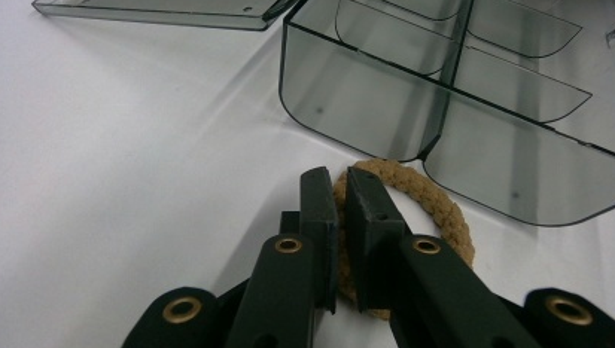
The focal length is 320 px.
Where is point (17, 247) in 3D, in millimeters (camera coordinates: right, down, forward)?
(-86, 22, 94)

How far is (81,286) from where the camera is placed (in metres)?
0.091

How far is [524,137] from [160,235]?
115 mm

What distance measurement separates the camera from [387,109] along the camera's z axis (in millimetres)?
108

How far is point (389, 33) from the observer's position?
17.6cm

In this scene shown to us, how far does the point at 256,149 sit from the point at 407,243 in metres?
0.074

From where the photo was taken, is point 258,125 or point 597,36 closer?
point 258,125

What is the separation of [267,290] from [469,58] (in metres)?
0.177

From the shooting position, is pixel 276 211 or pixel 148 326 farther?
pixel 276 211

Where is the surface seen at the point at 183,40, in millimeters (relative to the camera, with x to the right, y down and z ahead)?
(-59, -64, 153)

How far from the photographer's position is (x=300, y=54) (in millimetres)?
104

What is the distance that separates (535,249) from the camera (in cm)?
12.0

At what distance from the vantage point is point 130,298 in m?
0.091

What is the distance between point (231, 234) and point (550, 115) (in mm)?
164

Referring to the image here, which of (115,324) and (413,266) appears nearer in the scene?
(413,266)

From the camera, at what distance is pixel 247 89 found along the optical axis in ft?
0.464

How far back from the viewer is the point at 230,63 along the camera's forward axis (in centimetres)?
14.9
